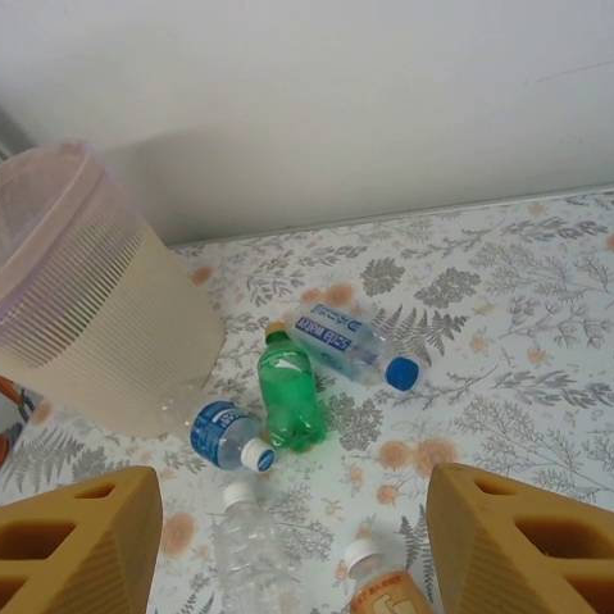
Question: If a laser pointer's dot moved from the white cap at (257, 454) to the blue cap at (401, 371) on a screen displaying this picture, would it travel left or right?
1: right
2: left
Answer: 1: right

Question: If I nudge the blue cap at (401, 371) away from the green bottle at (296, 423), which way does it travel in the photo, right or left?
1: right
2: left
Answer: 1: right

